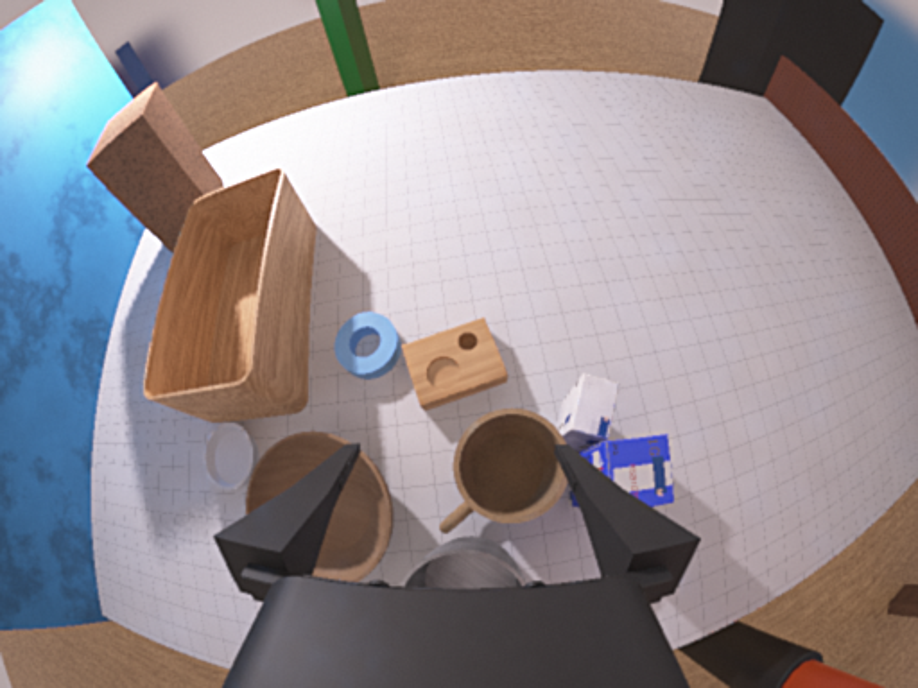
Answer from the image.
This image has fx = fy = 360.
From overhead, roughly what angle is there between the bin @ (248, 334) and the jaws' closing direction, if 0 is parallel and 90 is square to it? 81°
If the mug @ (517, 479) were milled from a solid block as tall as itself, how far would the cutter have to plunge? 7 cm
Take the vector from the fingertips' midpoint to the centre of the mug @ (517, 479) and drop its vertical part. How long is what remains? 3 cm
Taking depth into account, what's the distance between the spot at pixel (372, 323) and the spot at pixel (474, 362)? 11 cm
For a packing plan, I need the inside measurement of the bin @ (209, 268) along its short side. 14 cm
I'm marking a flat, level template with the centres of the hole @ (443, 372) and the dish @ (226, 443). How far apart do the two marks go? 24 cm
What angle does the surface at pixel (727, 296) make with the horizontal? 0°
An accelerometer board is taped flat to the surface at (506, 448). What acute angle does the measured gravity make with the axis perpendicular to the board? 0°
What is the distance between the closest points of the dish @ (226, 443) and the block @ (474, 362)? 18 cm
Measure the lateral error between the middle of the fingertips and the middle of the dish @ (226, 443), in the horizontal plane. 25 cm
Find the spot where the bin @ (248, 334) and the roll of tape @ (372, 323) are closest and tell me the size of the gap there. 4 cm
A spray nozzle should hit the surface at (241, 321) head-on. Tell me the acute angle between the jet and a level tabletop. 90°
